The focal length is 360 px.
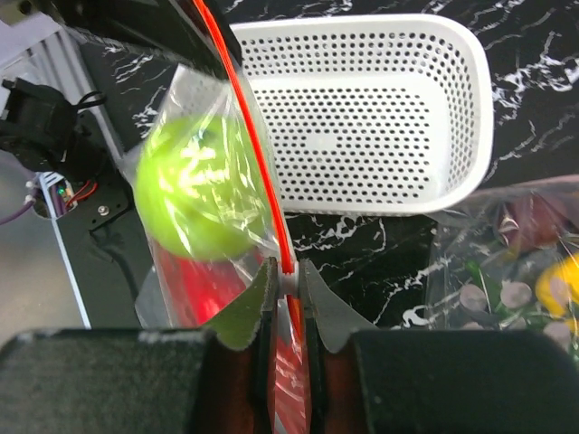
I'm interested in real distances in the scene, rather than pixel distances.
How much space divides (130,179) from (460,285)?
44.8 cm

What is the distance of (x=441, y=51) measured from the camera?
40.1 cm

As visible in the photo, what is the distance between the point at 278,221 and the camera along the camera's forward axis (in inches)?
5.58

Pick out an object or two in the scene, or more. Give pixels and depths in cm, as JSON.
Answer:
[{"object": "strip", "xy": [249, 127], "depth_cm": 14.4}, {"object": "red lobster", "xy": [181, 281], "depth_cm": 18.5}, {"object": "green apple", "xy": [194, 190], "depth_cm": 16.6}, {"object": "white perforated basket", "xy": [362, 108], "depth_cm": 46.8}]

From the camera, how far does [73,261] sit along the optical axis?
47.8cm

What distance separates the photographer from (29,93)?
39.0 centimetres

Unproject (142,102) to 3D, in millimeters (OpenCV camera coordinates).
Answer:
(-234, -184, 547)

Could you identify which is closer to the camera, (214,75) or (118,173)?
(214,75)

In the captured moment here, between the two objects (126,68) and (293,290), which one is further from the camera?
(126,68)

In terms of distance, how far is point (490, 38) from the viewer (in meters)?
0.472

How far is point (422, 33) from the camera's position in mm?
405

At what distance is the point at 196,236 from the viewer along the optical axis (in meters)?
0.173

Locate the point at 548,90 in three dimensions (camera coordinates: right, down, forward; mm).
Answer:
(317, -161, 435)

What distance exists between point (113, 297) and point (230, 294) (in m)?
0.341

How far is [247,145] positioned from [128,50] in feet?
0.232

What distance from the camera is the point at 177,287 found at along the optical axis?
187 mm

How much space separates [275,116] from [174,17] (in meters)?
0.357
